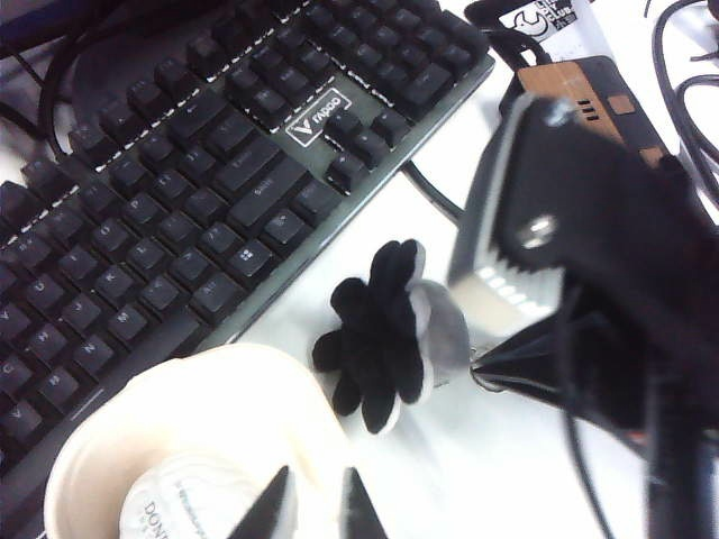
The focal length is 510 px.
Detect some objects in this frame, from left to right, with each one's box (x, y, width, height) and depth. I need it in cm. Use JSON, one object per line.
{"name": "black keyboard", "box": [0, 0, 492, 539], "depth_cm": 25.9}
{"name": "beige plastic bowl", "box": [44, 345, 307, 194], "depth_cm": 24.9}
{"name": "black plush toy", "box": [312, 240, 158, 193], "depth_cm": 22.1}

